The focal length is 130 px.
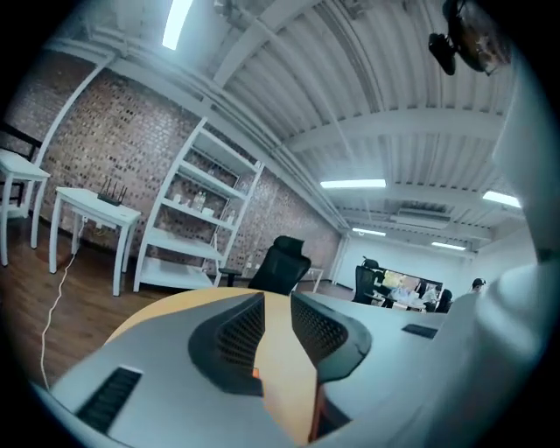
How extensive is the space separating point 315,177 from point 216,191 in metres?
2.46

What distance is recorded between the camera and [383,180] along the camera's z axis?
5.139ft

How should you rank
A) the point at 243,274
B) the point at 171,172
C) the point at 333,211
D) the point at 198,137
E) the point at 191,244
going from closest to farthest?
the point at 171,172 < the point at 198,137 < the point at 191,244 < the point at 243,274 < the point at 333,211

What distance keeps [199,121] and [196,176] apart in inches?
41.96

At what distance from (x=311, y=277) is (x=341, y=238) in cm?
240.6

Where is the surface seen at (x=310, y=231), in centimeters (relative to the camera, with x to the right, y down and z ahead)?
(92.3, 27.2, 390.4)

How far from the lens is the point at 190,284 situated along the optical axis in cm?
126.4

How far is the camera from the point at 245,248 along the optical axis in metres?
2.43

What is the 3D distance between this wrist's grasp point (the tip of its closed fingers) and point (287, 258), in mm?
1058

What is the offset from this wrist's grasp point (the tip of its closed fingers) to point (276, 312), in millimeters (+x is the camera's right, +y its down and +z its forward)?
(-23, 347, 405)

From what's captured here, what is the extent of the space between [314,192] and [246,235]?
192.4 centimetres

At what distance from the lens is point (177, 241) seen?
4.348ft

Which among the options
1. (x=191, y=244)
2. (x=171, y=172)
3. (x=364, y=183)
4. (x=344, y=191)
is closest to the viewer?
(x=171, y=172)

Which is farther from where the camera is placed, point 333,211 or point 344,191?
point 333,211

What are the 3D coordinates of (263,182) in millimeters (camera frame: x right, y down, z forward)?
(-312, -794, 2536)

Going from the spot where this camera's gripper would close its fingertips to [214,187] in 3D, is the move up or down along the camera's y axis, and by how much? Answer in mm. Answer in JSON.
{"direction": "up", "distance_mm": 516}

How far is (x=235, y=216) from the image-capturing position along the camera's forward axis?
221.7cm

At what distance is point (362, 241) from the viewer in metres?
4.87

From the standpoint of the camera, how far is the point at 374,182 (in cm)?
169.4

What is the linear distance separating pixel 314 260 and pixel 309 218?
1.57 metres

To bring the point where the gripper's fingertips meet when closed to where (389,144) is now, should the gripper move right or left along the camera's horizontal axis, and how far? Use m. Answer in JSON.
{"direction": "right", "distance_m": 1.670}

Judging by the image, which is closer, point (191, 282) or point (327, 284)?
point (191, 282)

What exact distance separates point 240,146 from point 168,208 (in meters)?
1.53

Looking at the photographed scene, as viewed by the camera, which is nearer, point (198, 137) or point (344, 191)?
point (198, 137)

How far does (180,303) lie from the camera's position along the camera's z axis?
327mm

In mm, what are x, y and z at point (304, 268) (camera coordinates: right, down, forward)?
(199, 373, 1027)

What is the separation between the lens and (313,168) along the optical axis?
293.4 cm
